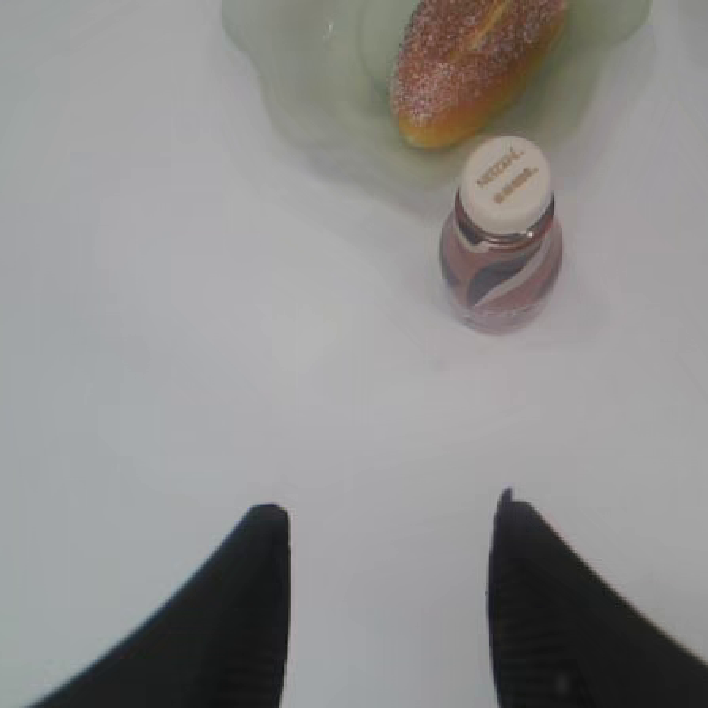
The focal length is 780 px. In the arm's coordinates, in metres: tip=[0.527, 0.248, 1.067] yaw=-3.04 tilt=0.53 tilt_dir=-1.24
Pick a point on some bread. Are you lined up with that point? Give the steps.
Bread: pixel (471, 54)
Where the gripper would land: (453, 493)
Gap right in the image ~ 0.013 m
Gap up in the image ~ 0.215 m
Image right, in the arm's axes = (cos(yaw), sin(yaw)) = (cos(-3.04), sin(-3.04)) = (-0.995, -0.101)
Image up, in the arm's axes = (-sin(yaw), cos(yaw)) = (0.101, -0.995)
Move = gap right * image right + gap up * image up = 0.013 * (-0.995, -0.101) + 0.215 * (0.101, -0.995) = (0.009, -0.215) m
New position = tip + move = (0.527, 0.248) + (0.009, -0.215) = (0.536, 0.033) m
Distance to move = sqrt(0.009**2 + (-0.215)**2) = 0.215 m
Lined up (within 0.02 m)? 0.215 >= 0.02, so no
